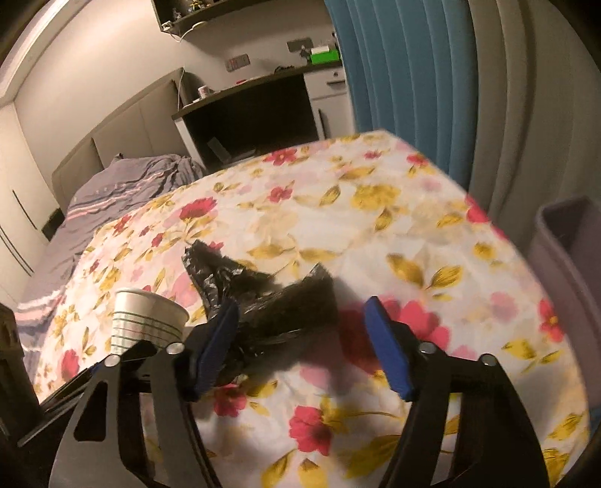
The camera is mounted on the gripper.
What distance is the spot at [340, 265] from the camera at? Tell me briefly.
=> Estimated at 21.0cm.
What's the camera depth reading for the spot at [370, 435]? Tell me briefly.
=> Its depth is about 10.4cm.
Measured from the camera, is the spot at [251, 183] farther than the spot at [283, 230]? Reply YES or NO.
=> YES
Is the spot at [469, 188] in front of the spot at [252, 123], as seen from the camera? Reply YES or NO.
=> YES
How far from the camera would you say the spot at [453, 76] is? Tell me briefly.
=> Depth: 26.2cm.
